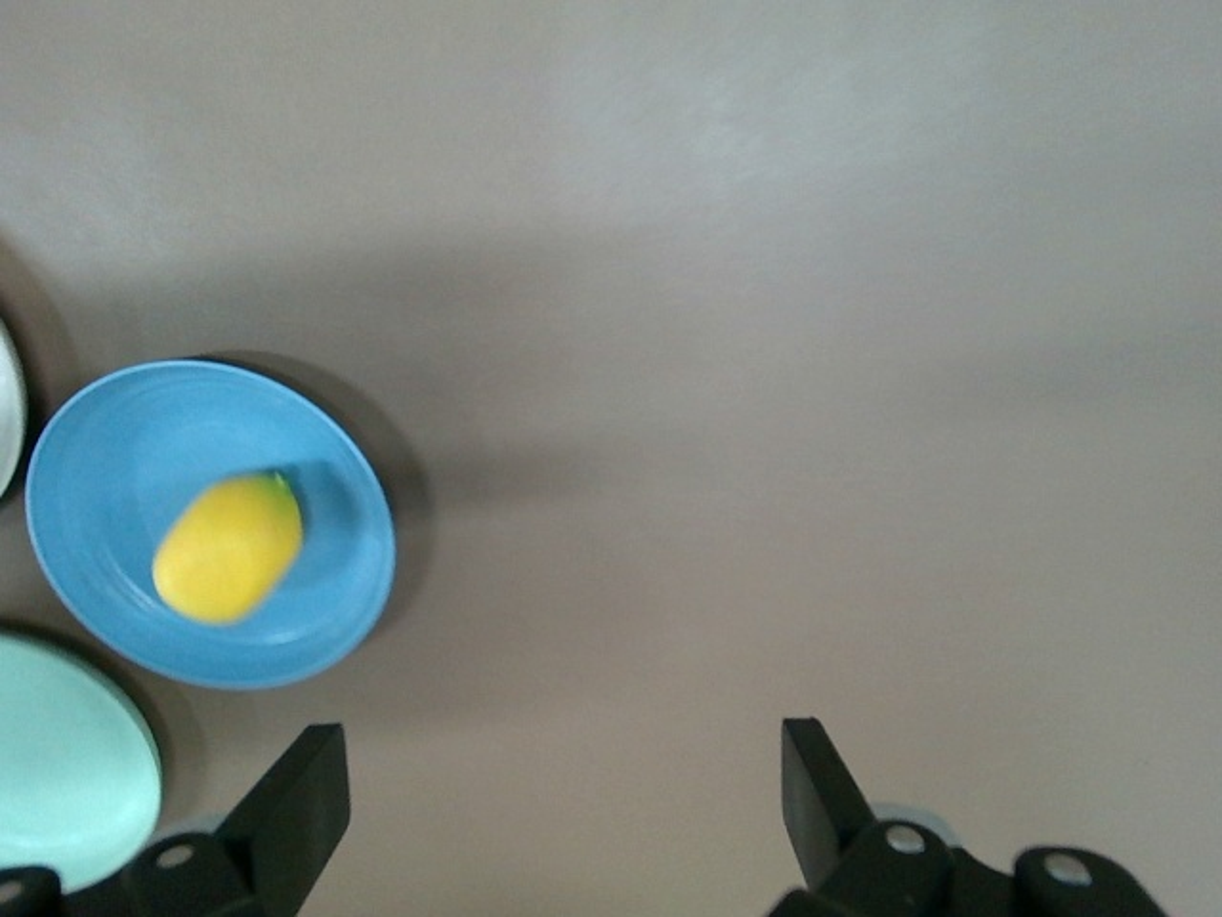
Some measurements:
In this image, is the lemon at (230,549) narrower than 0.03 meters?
No

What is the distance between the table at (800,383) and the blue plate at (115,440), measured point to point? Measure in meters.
0.386 meters

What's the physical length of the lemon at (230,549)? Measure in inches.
3.3 inches

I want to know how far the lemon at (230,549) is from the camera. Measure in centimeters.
38.1 centimeters

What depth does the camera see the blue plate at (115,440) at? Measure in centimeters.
40.9 centimeters

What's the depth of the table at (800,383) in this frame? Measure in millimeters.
419 millimeters

